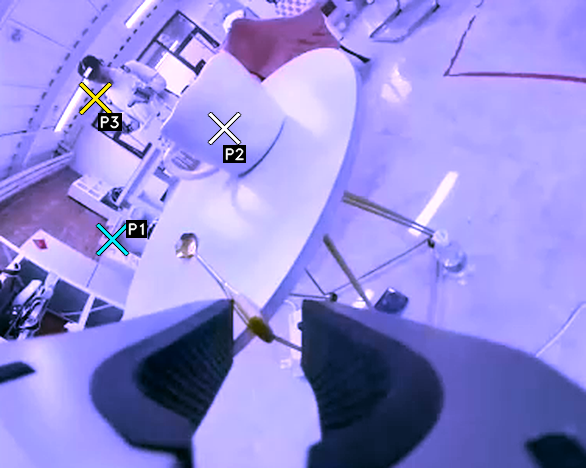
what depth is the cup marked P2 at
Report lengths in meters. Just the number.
0.178
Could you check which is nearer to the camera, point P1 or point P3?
point P1
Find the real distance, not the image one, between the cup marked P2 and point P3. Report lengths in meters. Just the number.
5.829
